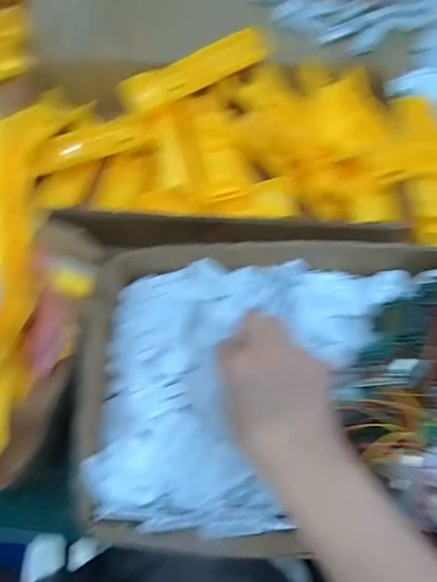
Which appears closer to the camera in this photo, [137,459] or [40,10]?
[137,459]

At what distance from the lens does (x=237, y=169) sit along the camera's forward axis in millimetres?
419

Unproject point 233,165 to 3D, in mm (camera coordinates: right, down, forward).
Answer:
(16, -134, 420)

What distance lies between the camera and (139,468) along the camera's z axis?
12.57 inches

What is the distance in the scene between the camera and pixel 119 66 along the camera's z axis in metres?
0.54

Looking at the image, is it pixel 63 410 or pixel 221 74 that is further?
pixel 221 74

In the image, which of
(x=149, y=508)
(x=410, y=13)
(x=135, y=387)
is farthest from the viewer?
(x=410, y=13)

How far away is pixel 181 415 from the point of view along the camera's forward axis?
325mm

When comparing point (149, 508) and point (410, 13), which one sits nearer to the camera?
point (149, 508)

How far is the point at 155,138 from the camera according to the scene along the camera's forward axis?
0.43 meters

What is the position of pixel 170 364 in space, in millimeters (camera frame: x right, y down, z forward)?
(-41, 64, 339)

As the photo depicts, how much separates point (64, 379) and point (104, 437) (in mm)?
60

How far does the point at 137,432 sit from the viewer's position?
32.5 centimetres

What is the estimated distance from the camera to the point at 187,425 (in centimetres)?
32.2

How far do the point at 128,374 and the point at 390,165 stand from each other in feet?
1.07

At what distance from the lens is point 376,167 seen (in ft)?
1.30

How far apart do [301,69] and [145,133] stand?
0.18 m

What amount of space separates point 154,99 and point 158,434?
35.4 centimetres

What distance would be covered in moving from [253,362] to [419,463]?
12.9 centimetres

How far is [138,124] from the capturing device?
443mm

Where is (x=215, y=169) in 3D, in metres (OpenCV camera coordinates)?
(-0.004, -0.128, 0.416)

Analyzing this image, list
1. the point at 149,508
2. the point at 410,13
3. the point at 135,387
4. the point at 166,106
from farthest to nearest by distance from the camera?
the point at 410,13 > the point at 166,106 > the point at 135,387 > the point at 149,508

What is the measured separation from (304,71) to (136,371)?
361 mm
